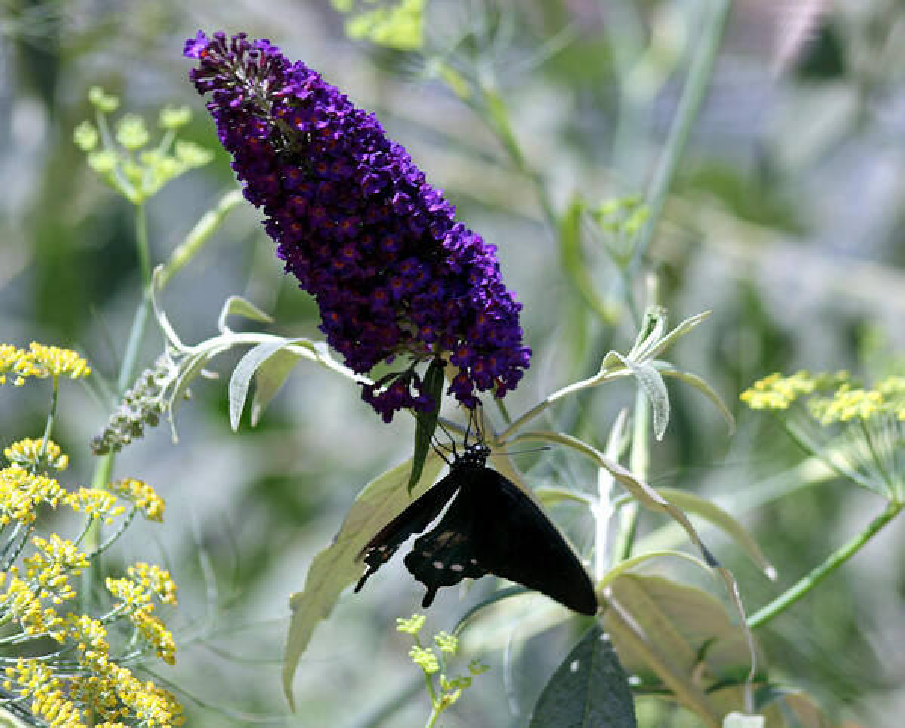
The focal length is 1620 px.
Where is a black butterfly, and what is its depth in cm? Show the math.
Position in the image: (482, 538)
Endpoints: (398, 517), (585, 571)
Apparent size = sqrt((585 - 398)**2 + (571 - 517)**2) = 195 px
Actual size ~ 4.5 cm
Depth = focal length * actual size / apparent size = 1620 * 4.5 / 195 = 37.4 cm
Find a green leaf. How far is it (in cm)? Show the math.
Position in the image: (346, 556)
Endpoints: (283, 689), (428, 453)
Apparent size = sqrt((428 - 283)**2 + (689 - 453)**2) = 277 px
Actual size ~ 6.9 cm
Depth = focal length * actual size / apparent size = 1620 * 6.9 / 277 = 40.4 cm
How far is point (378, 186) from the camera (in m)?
0.370
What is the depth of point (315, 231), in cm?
37.1
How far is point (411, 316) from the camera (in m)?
0.373
